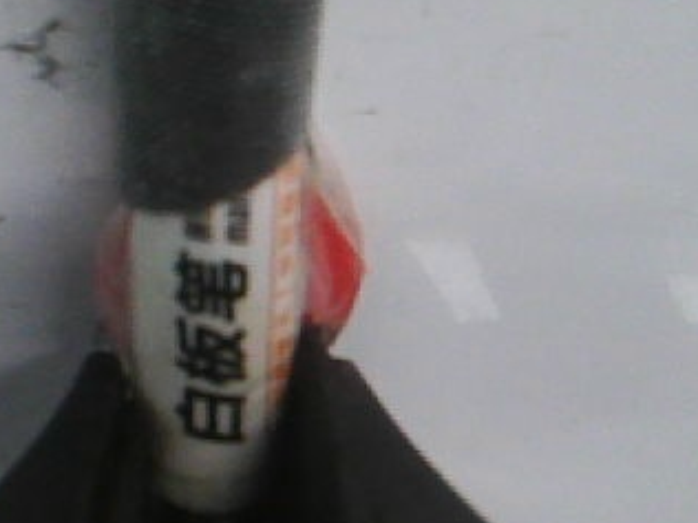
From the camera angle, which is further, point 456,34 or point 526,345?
point 526,345

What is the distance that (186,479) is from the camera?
11.3 centimetres

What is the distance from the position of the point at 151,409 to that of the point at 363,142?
3.8 cm

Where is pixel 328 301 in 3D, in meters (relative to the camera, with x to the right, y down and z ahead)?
(-0.002, 0.005, 0.125)

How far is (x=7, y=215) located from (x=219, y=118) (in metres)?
0.040

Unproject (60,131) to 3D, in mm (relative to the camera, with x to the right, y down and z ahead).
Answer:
(-32, -14, 118)

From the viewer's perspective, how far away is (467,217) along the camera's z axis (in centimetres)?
13.0

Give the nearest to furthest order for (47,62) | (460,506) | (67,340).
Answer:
(460,506)
(47,62)
(67,340)

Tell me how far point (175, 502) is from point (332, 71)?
0.160 feet

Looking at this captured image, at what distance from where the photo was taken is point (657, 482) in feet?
0.514

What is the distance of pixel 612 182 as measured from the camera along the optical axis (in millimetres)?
128

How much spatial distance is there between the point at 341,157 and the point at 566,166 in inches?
1.00

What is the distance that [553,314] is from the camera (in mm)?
139

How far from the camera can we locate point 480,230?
13.1 cm

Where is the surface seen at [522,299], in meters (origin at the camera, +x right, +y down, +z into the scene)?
(0.021, 0.004, 0.137)

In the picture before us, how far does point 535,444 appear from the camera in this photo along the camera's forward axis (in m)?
0.152

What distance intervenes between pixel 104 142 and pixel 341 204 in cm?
2.8

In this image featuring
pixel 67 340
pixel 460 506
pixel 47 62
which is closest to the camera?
pixel 460 506

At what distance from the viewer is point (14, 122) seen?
117 millimetres

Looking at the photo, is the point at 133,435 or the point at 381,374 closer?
the point at 133,435

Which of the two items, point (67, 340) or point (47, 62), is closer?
point (47, 62)

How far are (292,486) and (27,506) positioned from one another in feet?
0.103

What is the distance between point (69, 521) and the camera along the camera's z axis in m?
0.084
